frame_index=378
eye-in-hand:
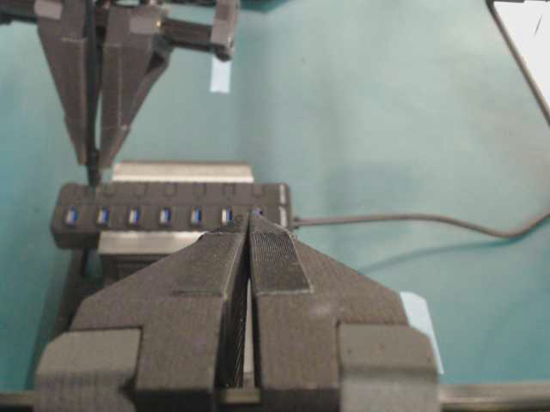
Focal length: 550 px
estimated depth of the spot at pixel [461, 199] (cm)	46.1
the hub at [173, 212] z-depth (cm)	37.6
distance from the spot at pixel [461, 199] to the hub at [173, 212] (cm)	24.5
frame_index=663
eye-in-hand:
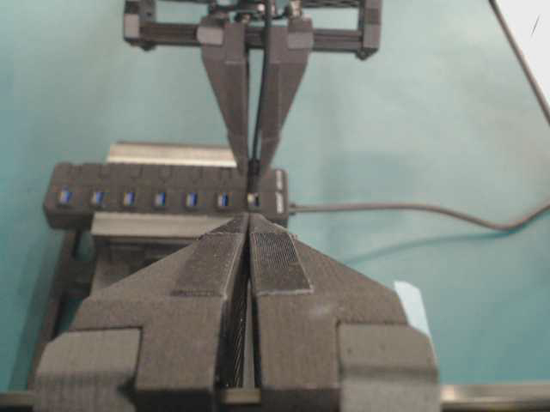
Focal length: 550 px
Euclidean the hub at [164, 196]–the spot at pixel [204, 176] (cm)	3.2
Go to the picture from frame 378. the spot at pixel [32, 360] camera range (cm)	35.4
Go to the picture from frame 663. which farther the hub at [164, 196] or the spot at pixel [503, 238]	spot at pixel [503, 238]
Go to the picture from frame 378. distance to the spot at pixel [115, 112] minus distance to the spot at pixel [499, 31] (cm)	-34.6
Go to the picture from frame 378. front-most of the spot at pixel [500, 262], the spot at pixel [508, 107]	spot at pixel [500, 262]
